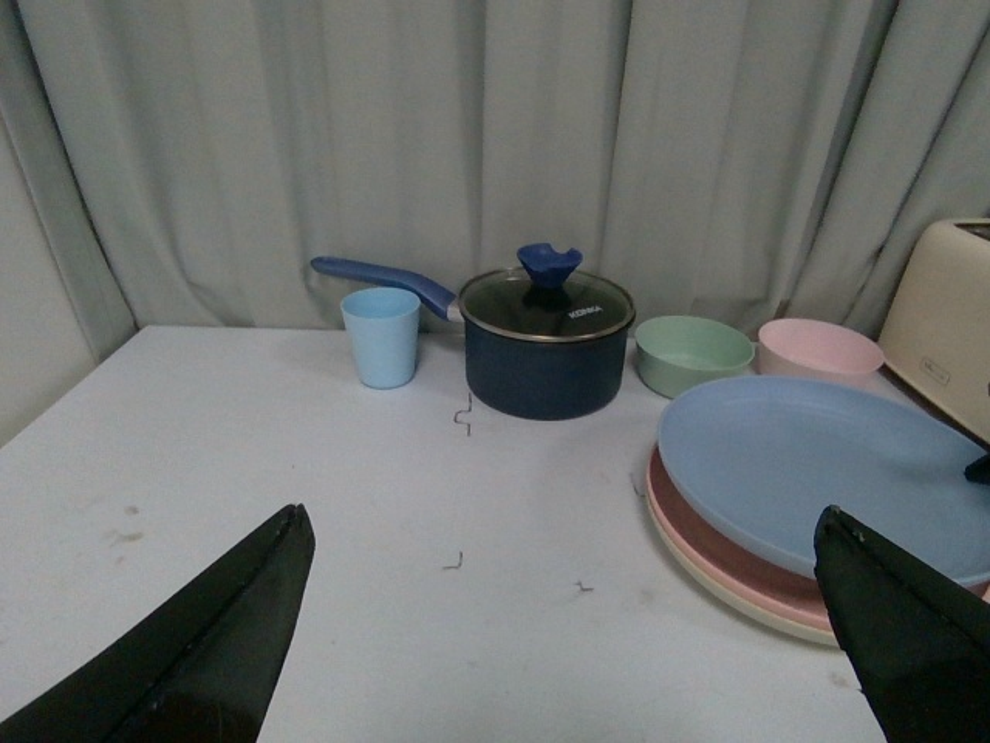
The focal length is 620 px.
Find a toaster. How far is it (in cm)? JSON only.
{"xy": [936, 325], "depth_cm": 59.5}
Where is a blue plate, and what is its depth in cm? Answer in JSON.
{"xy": [761, 452], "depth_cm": 48.9}
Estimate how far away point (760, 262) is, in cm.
66.3
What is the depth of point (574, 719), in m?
0.336
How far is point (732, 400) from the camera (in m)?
0.522
